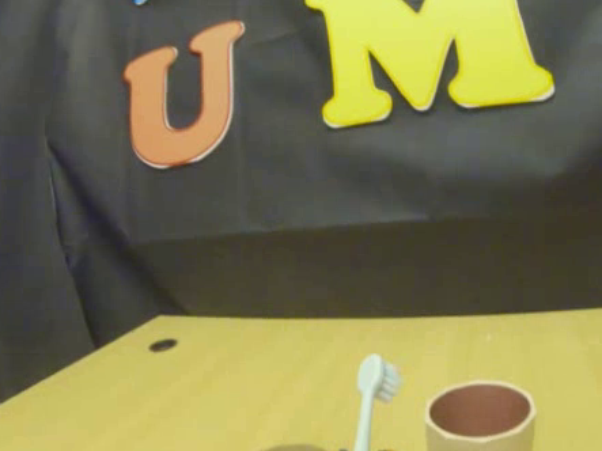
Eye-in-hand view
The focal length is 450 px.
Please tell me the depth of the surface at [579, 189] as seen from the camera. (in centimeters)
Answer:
Roughly 50.8 centimeters from the viewpoint.
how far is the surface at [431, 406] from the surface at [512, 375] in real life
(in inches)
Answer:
8.9 inches or so.
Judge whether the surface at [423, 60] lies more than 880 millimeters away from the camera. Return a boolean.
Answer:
False
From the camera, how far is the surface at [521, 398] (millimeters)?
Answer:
Close to 241 millimeters.
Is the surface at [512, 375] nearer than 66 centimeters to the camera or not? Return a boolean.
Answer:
True
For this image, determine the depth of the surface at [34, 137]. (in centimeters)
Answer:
The depth is 90.1 centimeters.
